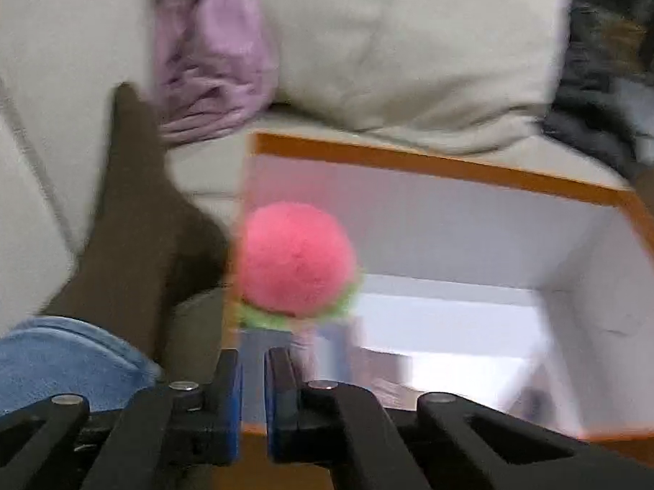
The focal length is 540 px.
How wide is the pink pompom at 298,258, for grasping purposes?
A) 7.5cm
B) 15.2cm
A) 7.5cm
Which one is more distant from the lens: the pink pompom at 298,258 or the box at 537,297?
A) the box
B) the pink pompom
A) the box
